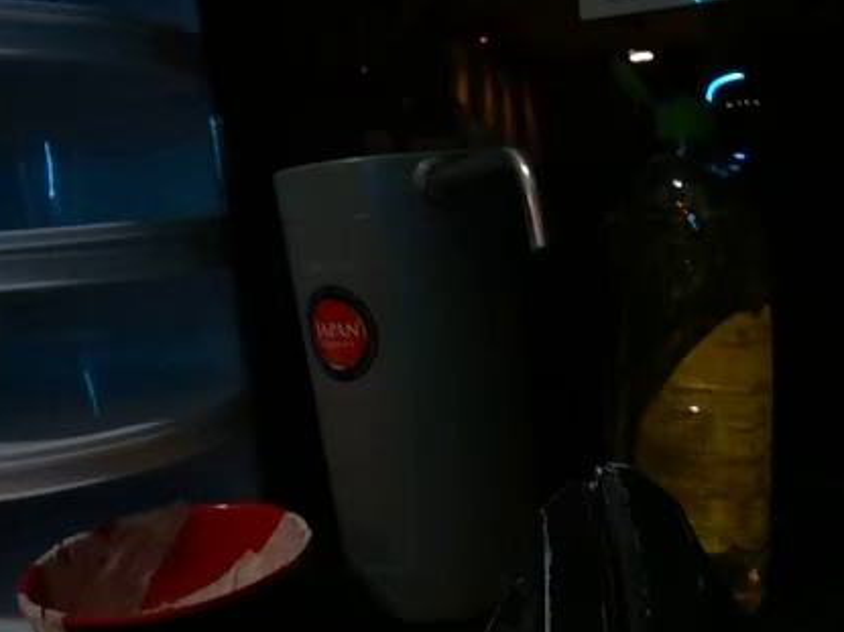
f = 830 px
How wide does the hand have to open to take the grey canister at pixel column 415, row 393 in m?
approximately 0.117 m
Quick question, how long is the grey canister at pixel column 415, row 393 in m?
approximately 0.243 m
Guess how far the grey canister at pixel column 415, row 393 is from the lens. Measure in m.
approximately 0.417 m
